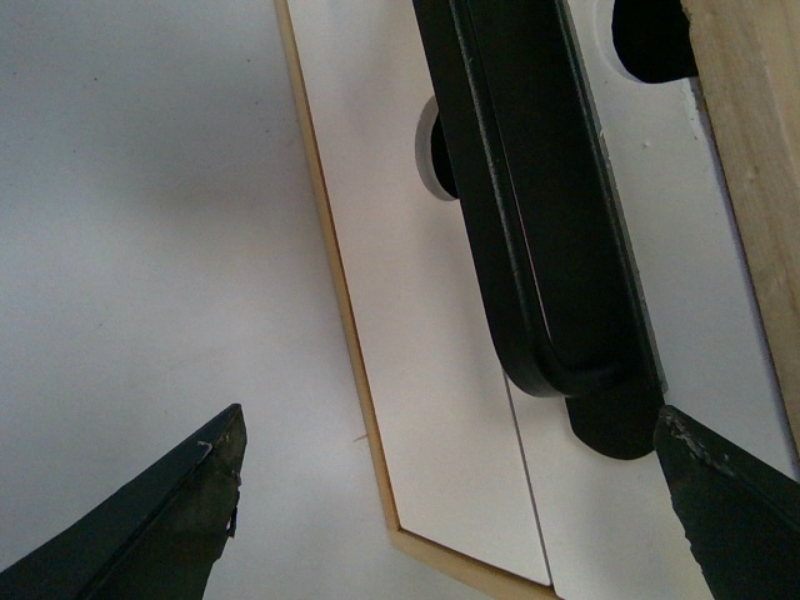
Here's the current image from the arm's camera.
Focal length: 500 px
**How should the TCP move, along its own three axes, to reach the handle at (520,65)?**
2.3 cm to the right, 6.0 cm up, 6.5 cm forward.

